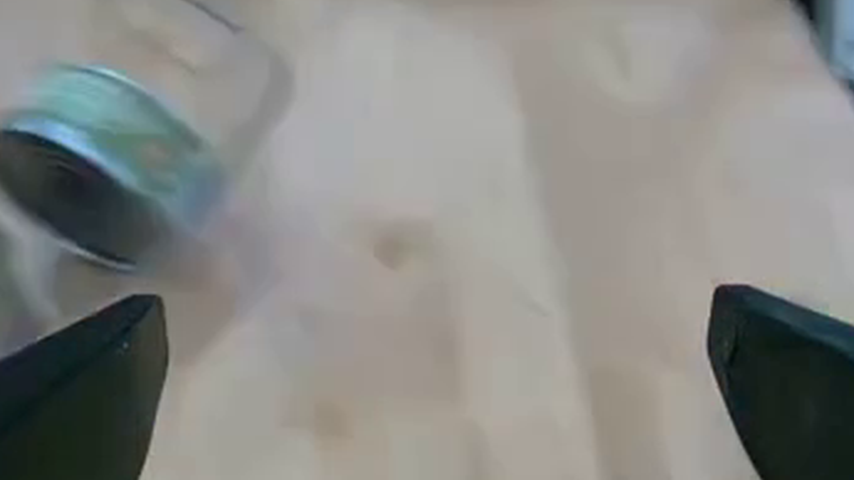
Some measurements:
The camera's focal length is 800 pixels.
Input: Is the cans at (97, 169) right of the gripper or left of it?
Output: The cans at (97, 169)? left.
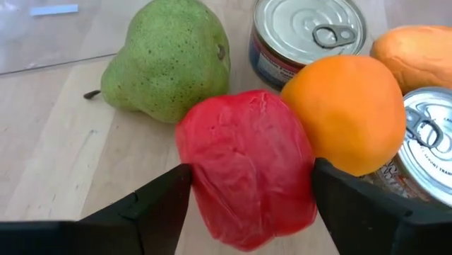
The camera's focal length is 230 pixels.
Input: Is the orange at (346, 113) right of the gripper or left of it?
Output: The orange at (346, 113)? right.
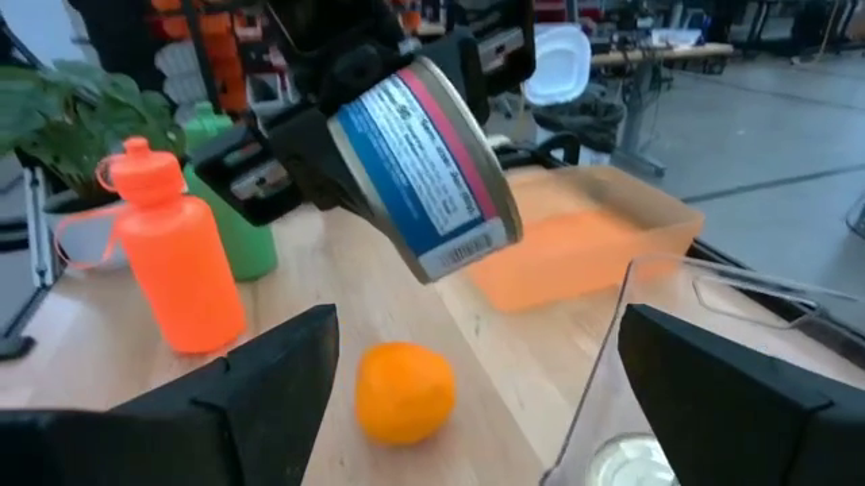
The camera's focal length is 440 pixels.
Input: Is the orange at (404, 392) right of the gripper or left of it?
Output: The orange at (404, 392)? left.
